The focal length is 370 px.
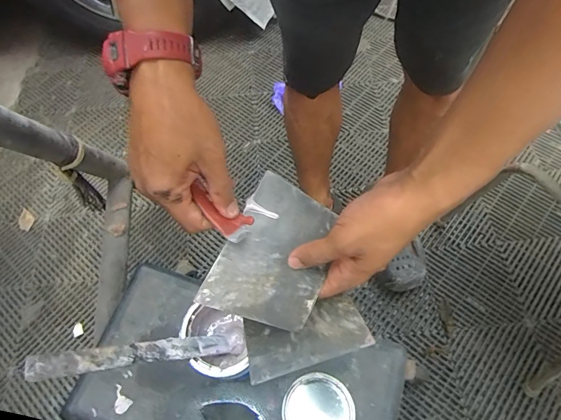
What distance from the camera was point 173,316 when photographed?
0.60 metres

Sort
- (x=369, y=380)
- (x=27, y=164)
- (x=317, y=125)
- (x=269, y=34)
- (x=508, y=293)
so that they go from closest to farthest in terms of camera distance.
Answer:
(x=369, y=380)
(x=317, y=125)
(x=508, y=293)
(x=27, y=164)
(x=269, y=34)

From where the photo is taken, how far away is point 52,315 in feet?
3.01

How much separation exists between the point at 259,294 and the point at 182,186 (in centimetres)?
11.9

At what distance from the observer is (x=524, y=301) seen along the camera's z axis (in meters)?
0.91

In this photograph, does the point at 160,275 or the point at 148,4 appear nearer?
the point at 148,4

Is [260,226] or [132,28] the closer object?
[132,28]

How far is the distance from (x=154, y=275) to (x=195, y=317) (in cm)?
17.2

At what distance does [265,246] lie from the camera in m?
0.36

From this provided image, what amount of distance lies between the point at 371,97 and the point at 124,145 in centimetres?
81.1

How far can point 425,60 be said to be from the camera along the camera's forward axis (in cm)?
58.8

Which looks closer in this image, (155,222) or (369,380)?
(369,380)

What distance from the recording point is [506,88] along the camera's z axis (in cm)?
25.5

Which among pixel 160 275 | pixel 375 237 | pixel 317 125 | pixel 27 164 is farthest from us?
pixel 27 164

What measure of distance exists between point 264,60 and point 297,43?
816 mm

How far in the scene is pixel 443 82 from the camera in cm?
60.3

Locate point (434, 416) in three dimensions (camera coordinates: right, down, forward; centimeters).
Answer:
(32.6, 43.8, 79.3)

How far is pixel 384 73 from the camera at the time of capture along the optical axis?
4.154ft

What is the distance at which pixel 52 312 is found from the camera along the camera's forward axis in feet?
3.03

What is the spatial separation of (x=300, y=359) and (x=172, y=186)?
209 millimetres

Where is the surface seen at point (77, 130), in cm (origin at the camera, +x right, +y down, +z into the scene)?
(-65.5, -25.8, 121.1)

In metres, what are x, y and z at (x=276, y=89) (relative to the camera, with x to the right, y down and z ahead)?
(-0.012, -0.393, 1.225)

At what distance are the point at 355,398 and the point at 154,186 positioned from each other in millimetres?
414
